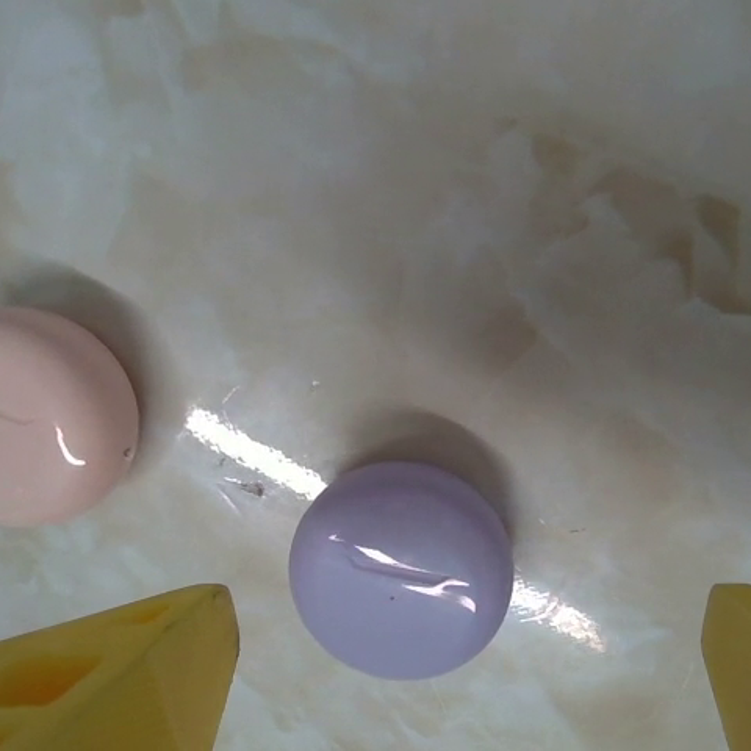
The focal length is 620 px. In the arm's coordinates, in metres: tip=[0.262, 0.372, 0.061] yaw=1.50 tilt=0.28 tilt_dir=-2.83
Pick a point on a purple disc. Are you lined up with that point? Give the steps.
Purple disc: pixel (401, 570)
Going straight down, the gripper lands at: (486, 522)
Gap right in the image ≈ -0.017 m
Gap up in the image ≈ -0.008 m
Image right, in the arm's axes = (cos(yaw), sin(yaw)) = (cos(1.50), sin(1.50)) = (0.071, 0.997)
Image up, in the arm's axes = (-sin(yaw), cos(yaw)) = (-0.997, 0.071)
Move = gap right × image right + gap up × image up = -0.017 × (0.071, 0.997) + (-0.008) × (-0.997, 0.071) = (0.007, -0.018) m
Target = tip + move = (0.262, 0.372) + (0.007, -0.018) = (0.269, 0.354) m
Length of the move = √(0.007² + (-0.018)²) = 0.019 m
Lined up (within 0.02 m)? 0.019 < 0.02, so yes
